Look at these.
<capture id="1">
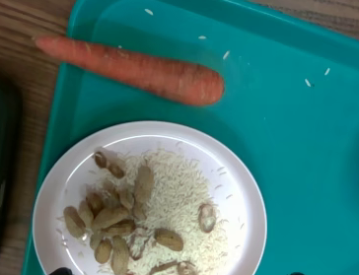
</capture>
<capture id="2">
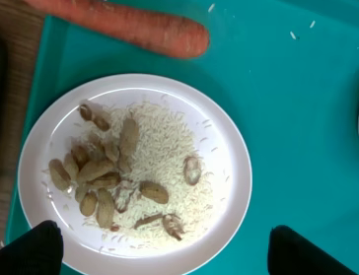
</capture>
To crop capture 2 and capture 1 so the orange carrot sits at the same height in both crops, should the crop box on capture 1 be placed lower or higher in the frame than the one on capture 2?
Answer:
lower
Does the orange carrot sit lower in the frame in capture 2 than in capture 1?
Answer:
no
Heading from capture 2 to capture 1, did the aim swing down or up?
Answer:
up
